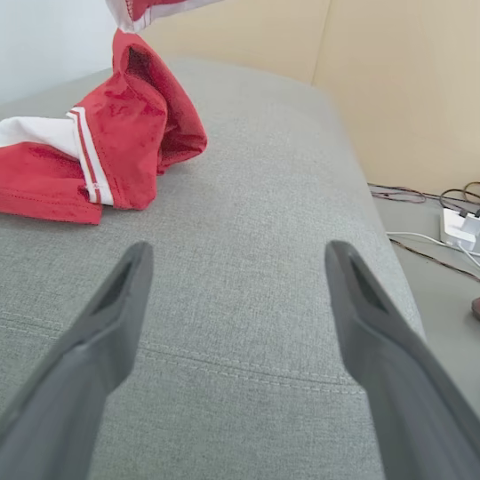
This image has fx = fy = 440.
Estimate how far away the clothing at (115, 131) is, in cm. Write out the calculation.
Physical span ≈ 15.5 cm
Edge pixels: (10, 213), (178, 83)
Apparent span = √((178 − 10)² + (213 − 83)²) = 212 px
Depth = focal length × physical span ÷ apparent span = 440 × 15.5 ÷ 212 = 32.2 cm
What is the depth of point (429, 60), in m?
1.25
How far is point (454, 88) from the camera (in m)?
1.30
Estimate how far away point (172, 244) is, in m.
0.32
